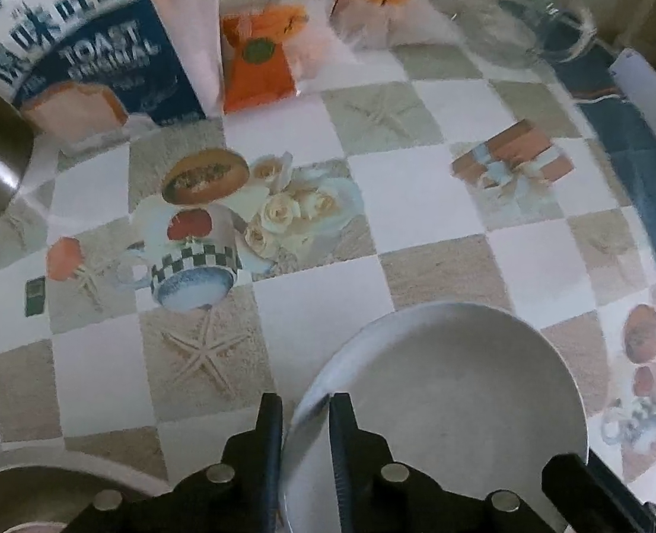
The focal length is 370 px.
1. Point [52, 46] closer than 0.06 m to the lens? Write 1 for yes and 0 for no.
0
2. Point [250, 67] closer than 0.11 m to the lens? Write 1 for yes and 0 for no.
0
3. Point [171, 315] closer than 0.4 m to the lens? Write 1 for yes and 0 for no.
1
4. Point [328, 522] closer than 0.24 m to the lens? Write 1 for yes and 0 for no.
1
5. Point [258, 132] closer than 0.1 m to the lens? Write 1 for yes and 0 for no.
0
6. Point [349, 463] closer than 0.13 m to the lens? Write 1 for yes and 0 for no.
1
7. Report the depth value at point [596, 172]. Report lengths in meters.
0.217
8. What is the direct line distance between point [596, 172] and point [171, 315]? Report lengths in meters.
0.309
